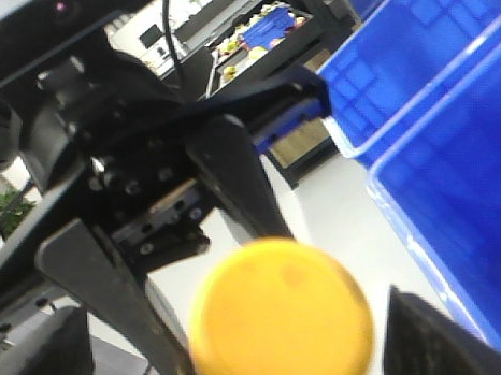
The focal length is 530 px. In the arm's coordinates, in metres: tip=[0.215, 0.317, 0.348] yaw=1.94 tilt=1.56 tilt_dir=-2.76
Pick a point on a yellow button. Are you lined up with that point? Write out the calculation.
Yellow button: pixel (281, 329)
Spot straight below the gripper: (240, 338)
Error right in the picture ≈ 0.013 m
Error up in the picture ≈ -0.009 m
Picture right, in the arm's axes = (cos(yaw), sin(yaw)) = (cos(1.94), sin(1.94)) = (-0.361, 0.933)
Picture up, in the arm's axes = (-sin(yaw), cos(yaw)) = (-0.933, -0.361)
Move = error right × picture right + error up × picture up = 0.013 × (-0.361, 0.933) + (-0.009) × (-0.933, -0.361) = (0.004, 0.015) m
Goal = tip + move = (0.215, 0.317) + (0.004, 0.015) = (0.219, 0.332) m
Distance to move = √(0.004² + 0.015²) = 0.016 m
Lined up (within 0.02 m)? 0.016 < 0.02, so yes
